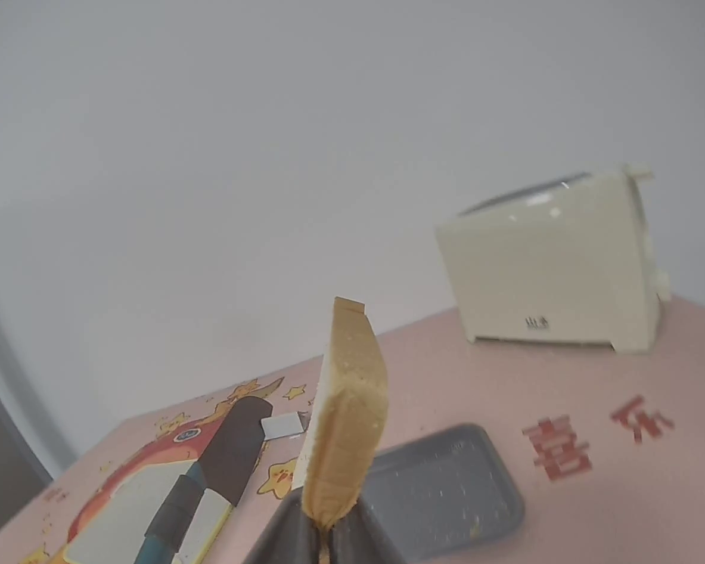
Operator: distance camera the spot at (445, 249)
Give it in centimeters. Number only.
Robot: 37.3
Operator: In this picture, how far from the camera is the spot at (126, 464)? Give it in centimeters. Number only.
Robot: 41.3
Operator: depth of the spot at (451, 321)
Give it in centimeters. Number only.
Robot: 48.8
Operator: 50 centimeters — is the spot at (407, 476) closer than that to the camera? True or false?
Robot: True
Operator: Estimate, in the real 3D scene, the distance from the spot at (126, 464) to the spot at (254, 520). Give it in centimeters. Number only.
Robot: 40.0
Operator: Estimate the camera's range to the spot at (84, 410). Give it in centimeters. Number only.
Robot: 71.5
